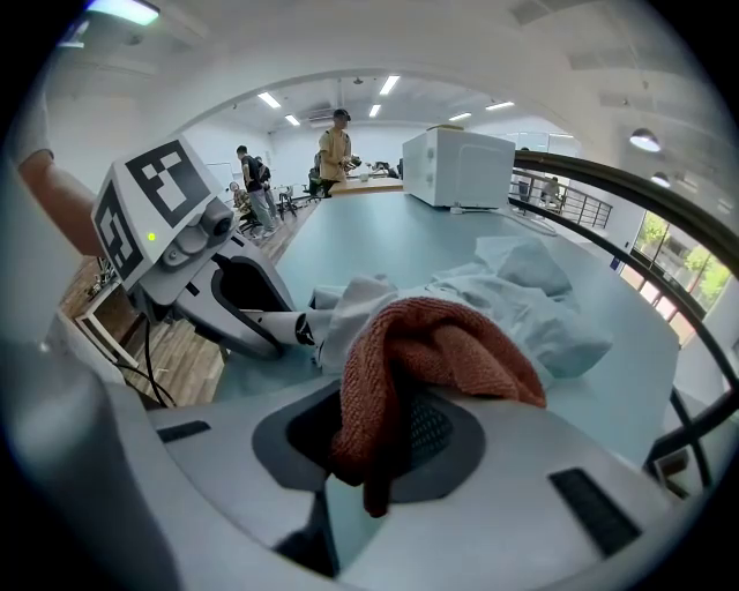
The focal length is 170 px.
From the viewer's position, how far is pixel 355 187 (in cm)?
134.3

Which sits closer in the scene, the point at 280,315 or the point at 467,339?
the point at 467,339

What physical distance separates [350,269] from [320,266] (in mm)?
59

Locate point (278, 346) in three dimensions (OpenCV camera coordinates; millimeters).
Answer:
(-90, 55, 151)

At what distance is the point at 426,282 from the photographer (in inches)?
9.44

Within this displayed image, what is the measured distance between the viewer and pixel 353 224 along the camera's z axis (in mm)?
465

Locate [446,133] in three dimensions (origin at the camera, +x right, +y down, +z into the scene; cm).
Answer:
(21.1, -45.3, 38.3)

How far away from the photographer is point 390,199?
0.74m

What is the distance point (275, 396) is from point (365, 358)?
4.7 centimetres

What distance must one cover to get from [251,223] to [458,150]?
4.10 meters

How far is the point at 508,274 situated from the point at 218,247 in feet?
0.75

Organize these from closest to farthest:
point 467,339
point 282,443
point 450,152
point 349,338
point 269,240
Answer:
point 282,443, point 467,339, point 349,338, point 450,152, point 269,240

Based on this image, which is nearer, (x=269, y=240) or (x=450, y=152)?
(x=450, y=152)

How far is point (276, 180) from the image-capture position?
4640 mm

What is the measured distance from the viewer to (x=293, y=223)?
348.5cm

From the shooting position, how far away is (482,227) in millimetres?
412

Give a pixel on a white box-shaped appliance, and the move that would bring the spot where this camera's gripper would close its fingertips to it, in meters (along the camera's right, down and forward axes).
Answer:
(457, 169), offset (0.269, -0.428, 0.342)

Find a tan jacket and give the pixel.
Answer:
[336, 146]

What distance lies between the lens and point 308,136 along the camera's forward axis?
4.12m
